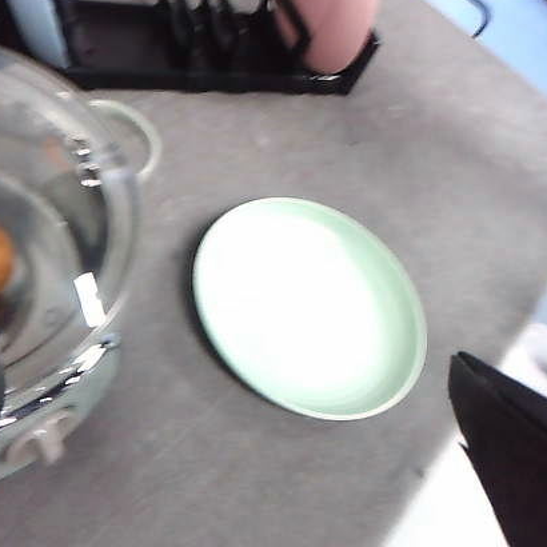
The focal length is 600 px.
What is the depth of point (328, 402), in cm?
47.6
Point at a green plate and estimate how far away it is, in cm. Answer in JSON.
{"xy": [311, 310], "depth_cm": 52.6}
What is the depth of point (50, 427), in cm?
30.3
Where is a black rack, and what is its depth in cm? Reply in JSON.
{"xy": [168, 43], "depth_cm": 66.5}
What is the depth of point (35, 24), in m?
0.486
